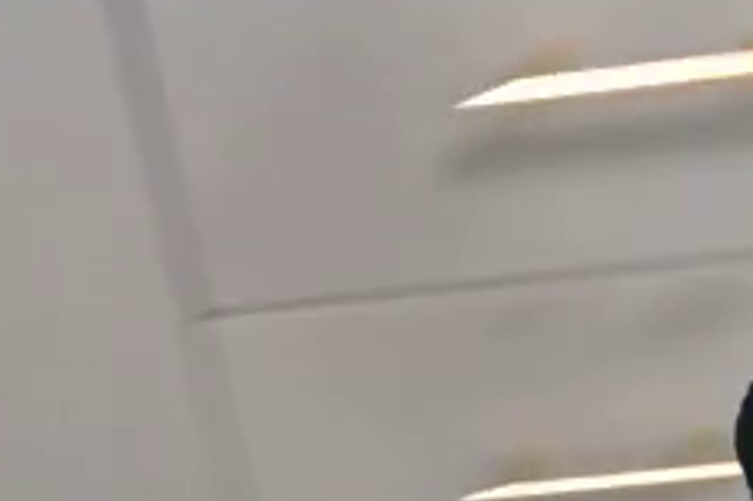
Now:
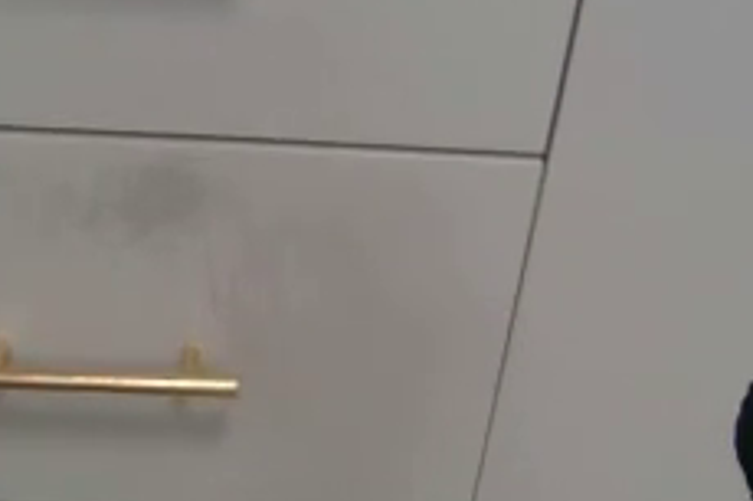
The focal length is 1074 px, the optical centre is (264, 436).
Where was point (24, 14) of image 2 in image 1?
[606, 183]
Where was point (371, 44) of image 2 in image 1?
out of view
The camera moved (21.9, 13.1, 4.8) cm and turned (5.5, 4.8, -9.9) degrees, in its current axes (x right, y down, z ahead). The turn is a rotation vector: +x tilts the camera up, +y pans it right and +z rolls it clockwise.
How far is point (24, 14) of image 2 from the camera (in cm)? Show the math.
In image 1: (606, 183)
Lens distortion: small
Corrected for the turn = (606, 183) rotated by (-5.5, -4.8, 9.9) degrees = (533, 346)
Parallax in x = 533 − 24 = 509 px
Pixels from centre = 533 − 264 = 269 px
Depth = (focal length × move right − pixels from centre × move ahead) / parallax = (1074 × 21.9 − 269 × 4.8) / 509 = (23520.6 − 1291.2) / 509 = 22229.4 / 509 = 43.7 cm
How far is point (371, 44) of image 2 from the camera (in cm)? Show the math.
In image 1: out of view, so can't triangulate
Depth ≈ 43.9 cm
